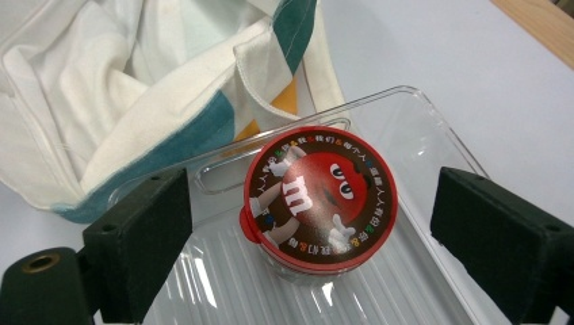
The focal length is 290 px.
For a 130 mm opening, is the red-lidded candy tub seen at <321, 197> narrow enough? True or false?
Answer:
true
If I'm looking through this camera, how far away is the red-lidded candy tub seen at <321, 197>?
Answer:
~11.9 cm
